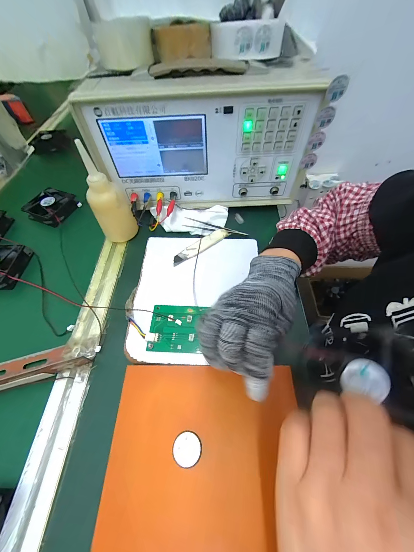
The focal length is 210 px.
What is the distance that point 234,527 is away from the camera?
0.626 feet

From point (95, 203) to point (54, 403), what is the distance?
0.940 feet

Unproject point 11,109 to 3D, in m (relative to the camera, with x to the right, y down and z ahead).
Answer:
(-0.619, -0.528, 0.672)

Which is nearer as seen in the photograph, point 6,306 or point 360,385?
point 360,385

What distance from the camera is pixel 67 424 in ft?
0.831

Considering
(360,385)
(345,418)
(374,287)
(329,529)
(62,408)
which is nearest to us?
(329,529)

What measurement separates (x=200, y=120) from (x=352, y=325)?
0.333 meters

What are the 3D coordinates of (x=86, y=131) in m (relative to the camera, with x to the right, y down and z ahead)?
(-0.179, -0.214, 0.313)

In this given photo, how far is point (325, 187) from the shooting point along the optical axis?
0.550m

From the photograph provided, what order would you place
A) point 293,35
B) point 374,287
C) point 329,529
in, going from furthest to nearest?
point 374,287, point 293,35, point 329,529

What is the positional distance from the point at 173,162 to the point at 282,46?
0.280m

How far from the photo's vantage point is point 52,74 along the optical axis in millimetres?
419

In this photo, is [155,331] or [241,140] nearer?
[155,331]

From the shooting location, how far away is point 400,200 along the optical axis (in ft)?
0.845

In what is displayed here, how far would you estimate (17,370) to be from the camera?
11.08 inches

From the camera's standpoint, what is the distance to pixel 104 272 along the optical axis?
36.9 centimetres

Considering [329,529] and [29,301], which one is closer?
[329,529]

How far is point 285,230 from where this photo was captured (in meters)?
0.306

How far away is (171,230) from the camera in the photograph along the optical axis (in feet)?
1.333

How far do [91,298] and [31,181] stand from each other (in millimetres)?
453

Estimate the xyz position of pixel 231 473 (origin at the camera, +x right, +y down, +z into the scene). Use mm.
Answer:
(25, 203, 218)

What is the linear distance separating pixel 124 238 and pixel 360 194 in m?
0.378

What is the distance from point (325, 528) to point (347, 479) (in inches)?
0.95
